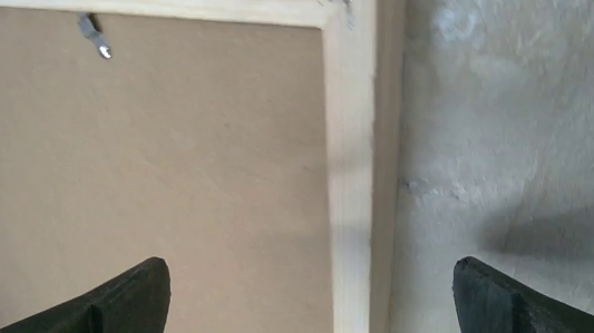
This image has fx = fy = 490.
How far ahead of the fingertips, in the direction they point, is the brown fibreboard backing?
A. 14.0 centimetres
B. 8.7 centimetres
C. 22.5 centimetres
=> B.
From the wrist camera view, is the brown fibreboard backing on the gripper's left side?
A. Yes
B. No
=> A.
